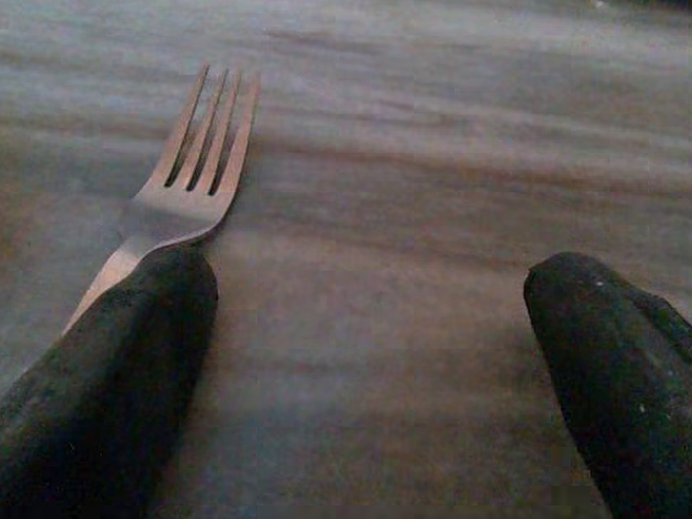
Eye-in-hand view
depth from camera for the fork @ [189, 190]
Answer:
Approx. 13.0 cm
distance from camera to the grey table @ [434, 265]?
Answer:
Approx. 12.0 cm
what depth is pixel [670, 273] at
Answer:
Approx. 12.9 cm
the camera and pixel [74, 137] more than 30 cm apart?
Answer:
No
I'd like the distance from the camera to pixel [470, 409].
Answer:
Approx. 9.6 cm
